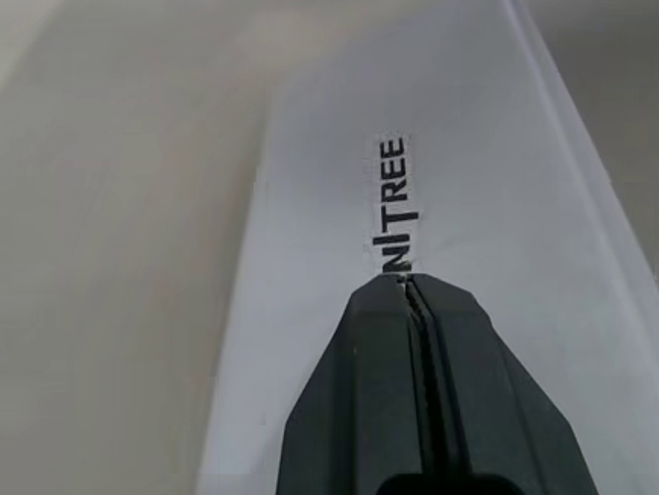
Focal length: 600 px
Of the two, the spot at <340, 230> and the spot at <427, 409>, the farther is the spot at <340, 230>.
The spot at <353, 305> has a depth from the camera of 81 millimetres.
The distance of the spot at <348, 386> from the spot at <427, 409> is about 9 millimetres.
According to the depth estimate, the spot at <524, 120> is 130 millimetres from the camera.
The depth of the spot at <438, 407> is 63 millimetres.
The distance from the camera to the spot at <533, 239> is 106 millimetres.
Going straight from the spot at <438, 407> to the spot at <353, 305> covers 21 millimetres.
